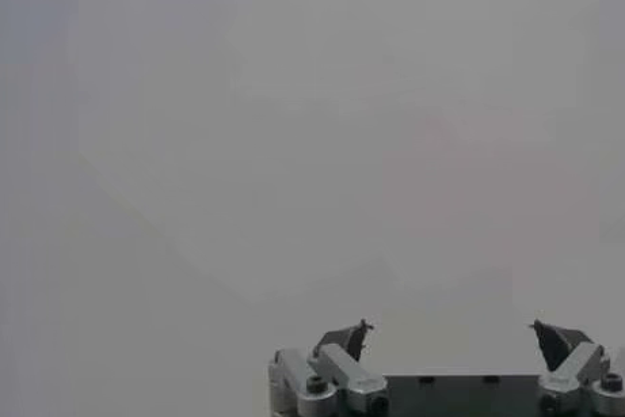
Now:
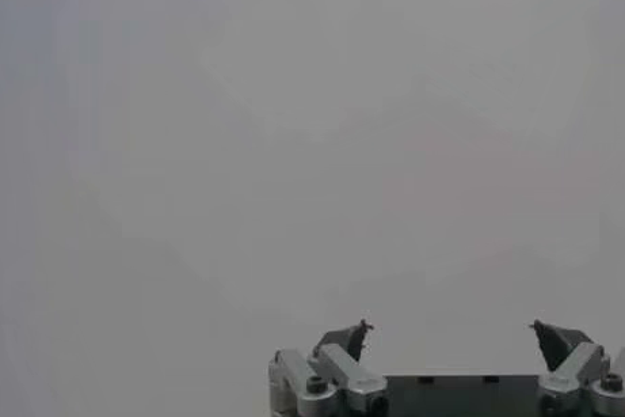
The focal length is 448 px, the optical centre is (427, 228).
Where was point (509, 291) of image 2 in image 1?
[466, 287]
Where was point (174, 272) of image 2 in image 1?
[125, 252]
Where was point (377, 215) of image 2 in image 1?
[340, 206]
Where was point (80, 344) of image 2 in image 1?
[15, 323]
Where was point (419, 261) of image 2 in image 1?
[380, 254]
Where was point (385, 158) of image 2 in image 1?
[352, 150]
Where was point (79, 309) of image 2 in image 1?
[16, 286]
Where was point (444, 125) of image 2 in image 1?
[411, 122]
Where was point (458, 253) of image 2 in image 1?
[419, 248]
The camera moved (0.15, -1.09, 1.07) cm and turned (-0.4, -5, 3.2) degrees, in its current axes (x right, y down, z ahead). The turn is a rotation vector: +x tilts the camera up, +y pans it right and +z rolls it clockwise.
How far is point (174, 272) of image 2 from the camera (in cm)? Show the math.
Same point in image 1: (125, 252)
Lens distortion: small
Without the rotation = (125, 252) rotated by (0.4, 5, -3.2) degrees = (181, 263)
Disparity in y = 263 - 272 = -9 px, too small to triangulate
Estimated depth ~ 58.5 cm
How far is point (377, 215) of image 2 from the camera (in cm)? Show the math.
Same point in image 1: (340, 206)
Lens distortion: small
Without the rotation = (340, 206) rotated by (0.4, 5, -3.2) degrees = (379, 207)
Disparity in y = 207 - 215 = -8 px, too small to triangulate
Estimated depth ~ 60.8 cm
